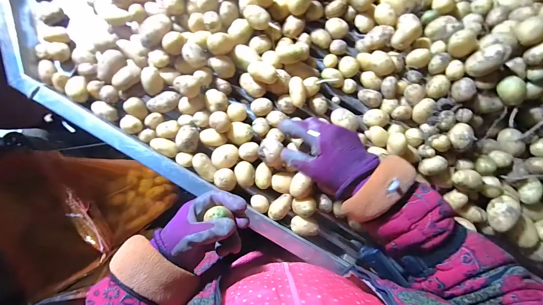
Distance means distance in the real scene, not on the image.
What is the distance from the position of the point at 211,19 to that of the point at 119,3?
0.16m

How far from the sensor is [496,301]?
252 millimetres

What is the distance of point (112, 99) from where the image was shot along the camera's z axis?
1.435 ft

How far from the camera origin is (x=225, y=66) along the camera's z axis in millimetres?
452

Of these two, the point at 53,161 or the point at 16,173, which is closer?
the point at 53,161

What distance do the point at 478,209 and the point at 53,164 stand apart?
88.2cm

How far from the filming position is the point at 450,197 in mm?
446

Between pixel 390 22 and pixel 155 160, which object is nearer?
pixel 155 160

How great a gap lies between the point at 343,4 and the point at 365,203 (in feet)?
1.28

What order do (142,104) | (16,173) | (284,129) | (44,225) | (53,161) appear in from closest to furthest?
(284,129) < (142,104) < (53,161) < (16,173) < (44,225)

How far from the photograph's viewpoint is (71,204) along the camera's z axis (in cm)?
55.8

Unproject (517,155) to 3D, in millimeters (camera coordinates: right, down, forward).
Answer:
(427, 6, 436)

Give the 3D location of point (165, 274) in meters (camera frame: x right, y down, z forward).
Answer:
(-0.119, 0.137, 0.281)

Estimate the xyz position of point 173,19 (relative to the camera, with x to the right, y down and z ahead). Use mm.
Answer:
(-187, -254, 478)

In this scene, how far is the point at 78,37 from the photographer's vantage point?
473mm

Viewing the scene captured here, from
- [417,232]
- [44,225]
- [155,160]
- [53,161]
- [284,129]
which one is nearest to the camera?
[417,232]

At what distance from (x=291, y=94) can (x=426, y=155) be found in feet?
0.84

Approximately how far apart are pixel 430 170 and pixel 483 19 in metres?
0.29

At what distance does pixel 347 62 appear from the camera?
18.86 inches

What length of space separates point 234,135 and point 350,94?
0.785 feet

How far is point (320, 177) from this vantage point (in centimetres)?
31.9

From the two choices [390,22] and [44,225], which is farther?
[44,225]

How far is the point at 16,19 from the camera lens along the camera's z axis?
0.43 metres
